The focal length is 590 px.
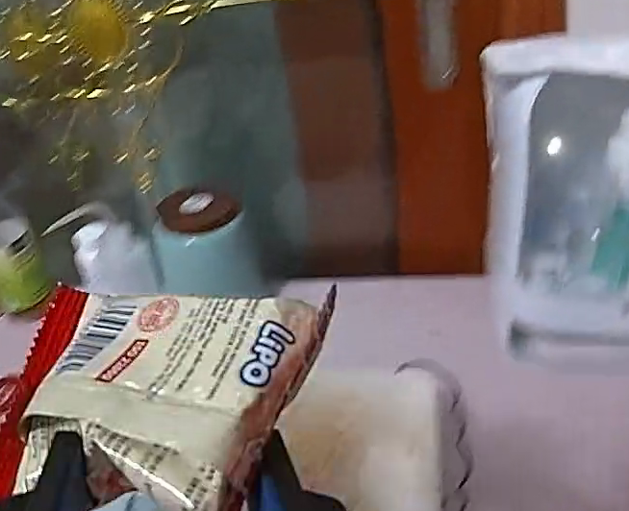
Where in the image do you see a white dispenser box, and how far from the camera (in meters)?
(626, 200), 0.461 meters

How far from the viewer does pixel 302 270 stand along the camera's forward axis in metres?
0.766

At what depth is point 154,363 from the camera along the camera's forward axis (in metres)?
0.124

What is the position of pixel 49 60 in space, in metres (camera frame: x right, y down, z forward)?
(-0.293, -0.232, 0.602)

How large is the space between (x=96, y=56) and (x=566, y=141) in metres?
0.485

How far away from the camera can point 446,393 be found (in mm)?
544

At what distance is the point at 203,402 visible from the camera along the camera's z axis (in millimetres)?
114

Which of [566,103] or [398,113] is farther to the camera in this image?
[398,113]

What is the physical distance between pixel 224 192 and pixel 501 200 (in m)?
0.284

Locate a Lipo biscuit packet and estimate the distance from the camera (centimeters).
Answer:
[174,392], 11.7 centimeters

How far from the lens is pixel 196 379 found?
0.119 metres

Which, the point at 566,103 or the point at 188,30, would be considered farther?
the point at 188,30

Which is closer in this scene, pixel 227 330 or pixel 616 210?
pixel 227 330

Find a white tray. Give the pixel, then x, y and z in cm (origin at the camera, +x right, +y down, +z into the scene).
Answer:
(395, 450), at (7.4, 16.1, 47.7)

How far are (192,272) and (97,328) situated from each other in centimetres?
47.1

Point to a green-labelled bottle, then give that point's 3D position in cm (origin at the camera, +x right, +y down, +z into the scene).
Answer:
[11,257], at (-35.6, 0.0, 62.9)

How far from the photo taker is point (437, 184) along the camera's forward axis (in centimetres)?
65.4

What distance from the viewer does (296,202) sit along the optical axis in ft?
2.341

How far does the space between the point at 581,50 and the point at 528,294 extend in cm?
20.5

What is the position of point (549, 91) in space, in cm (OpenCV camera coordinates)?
(18.6, -12.4, 41.7)

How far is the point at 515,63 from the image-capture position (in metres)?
0.425

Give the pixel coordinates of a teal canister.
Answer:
(203,238)
